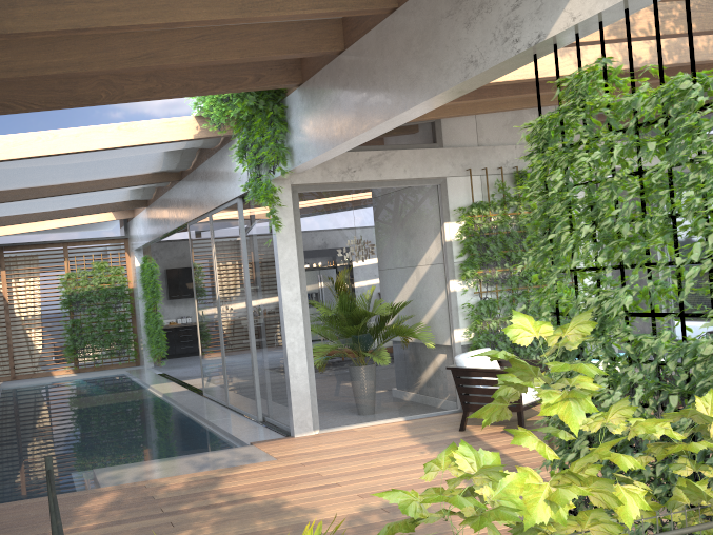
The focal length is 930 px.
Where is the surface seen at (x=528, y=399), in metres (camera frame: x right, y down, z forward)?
(1.66, 1.27, 8.95)

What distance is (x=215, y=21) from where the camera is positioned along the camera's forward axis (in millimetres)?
6011

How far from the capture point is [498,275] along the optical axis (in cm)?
1055

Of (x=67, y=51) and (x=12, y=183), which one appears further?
(x=12, y=183)

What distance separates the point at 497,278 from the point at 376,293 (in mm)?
1412

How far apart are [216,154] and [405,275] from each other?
342 centimetres

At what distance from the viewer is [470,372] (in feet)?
29.9

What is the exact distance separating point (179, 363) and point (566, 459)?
59.6ft

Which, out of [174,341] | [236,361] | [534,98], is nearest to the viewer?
[534,98]

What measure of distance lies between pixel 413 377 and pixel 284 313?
1649mm

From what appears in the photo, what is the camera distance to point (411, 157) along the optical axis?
10.4m

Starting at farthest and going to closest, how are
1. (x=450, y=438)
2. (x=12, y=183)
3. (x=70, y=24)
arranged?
(x=12, y=183)
(x=450, y=438)
(x=70, y=24)

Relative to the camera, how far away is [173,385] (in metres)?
16.8

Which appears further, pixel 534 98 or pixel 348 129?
pixel 534 98

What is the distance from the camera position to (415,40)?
612 centimetres

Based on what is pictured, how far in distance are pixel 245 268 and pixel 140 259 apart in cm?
1103

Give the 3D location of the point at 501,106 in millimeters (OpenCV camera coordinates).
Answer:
(1587, -1751, 10199)

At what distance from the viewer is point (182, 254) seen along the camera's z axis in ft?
80.8

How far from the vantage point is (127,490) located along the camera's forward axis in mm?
7873

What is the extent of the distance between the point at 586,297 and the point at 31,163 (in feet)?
28.0

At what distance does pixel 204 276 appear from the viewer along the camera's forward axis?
13804 mm

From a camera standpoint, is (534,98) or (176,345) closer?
(534,98)

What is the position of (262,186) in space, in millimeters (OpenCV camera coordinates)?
(-948, -815, 9504)
